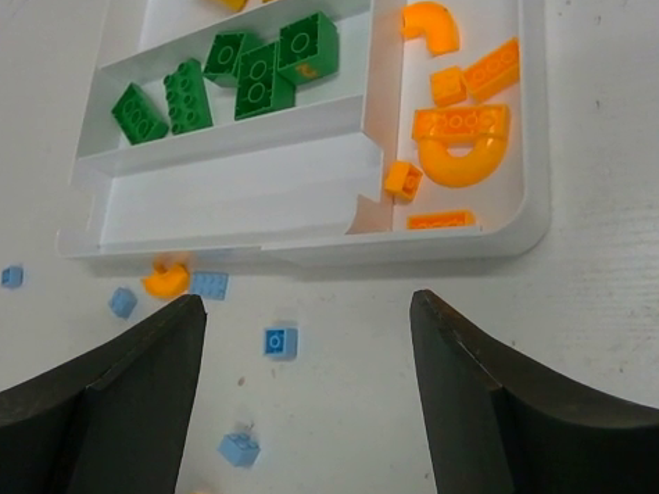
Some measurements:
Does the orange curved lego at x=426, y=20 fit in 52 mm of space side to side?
Yes.
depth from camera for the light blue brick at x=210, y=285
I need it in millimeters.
352 mm.
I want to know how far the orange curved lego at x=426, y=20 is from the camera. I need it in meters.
0.299 m.
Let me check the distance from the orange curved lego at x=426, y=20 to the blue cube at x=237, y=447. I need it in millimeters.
254 mm.
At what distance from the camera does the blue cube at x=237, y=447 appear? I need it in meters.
0.296 m.
